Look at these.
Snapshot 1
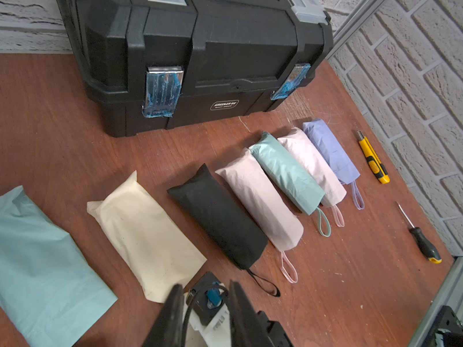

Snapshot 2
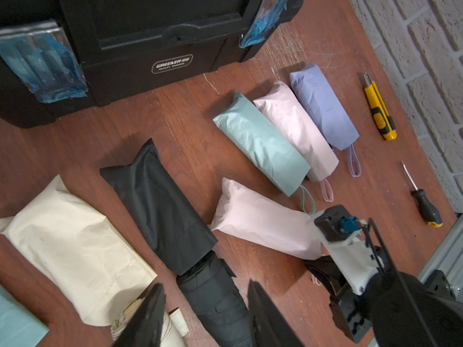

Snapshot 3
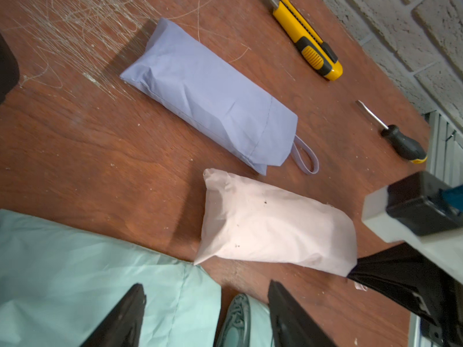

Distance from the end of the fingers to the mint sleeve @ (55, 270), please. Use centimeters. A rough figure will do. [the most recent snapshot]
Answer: 11 cm
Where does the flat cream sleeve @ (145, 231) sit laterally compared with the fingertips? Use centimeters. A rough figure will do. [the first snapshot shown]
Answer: left by 9 cm
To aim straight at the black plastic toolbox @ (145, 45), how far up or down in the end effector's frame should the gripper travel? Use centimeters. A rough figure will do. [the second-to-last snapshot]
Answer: up by 11 cm
